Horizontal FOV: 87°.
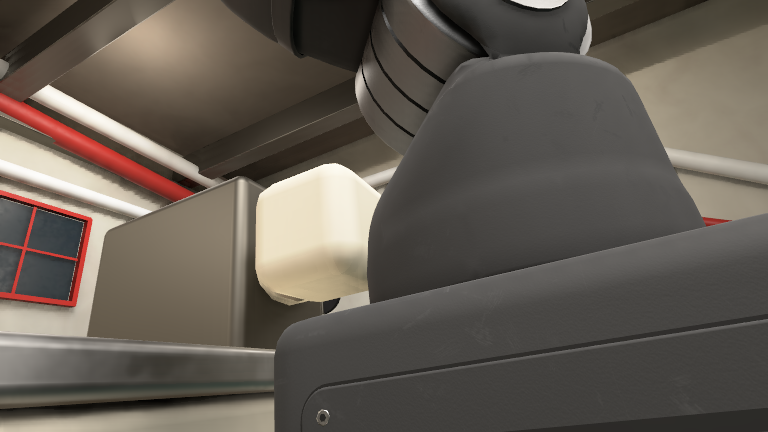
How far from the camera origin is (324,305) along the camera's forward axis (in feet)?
8.269

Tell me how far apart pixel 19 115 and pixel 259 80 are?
60.98 inches

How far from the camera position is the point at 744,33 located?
2822 millimetres

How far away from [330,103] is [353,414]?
3.213 metres

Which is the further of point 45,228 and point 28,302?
point 45,228

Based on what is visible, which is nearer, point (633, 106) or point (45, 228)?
point (633, 106)

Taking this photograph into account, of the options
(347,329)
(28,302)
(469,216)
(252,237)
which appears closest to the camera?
(347,329)

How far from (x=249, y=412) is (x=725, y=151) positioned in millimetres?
3368

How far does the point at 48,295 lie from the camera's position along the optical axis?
2.587m

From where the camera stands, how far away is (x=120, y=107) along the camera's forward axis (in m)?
3.266

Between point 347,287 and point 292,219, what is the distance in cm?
16.3

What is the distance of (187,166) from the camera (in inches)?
138.34

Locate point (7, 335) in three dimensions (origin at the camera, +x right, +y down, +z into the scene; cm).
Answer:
(-15.8, 5.0, 16.9)

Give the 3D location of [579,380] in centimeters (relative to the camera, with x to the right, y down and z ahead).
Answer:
(3.9, 3.3, 8.0)

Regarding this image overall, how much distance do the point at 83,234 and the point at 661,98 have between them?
428.2 cm

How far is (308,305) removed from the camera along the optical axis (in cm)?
110.2

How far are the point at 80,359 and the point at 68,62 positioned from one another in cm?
295.6

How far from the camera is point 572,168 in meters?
0.138

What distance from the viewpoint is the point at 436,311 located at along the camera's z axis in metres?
0.100

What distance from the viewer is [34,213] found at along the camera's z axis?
262.9 cm

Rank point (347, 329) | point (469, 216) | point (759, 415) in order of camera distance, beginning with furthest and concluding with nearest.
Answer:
point (469, 216) > point (347, 329) > point (759, 415)

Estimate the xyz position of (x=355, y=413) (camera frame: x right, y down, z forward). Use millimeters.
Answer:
(-7, 48, 98)

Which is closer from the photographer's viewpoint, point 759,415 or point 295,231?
point 759,415
